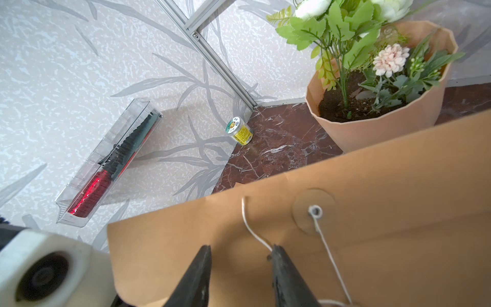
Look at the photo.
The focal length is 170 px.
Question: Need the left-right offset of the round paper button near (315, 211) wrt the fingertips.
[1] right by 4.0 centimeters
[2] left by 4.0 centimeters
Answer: [1]

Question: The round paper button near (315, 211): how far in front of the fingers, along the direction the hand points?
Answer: 0.9 centimeters.

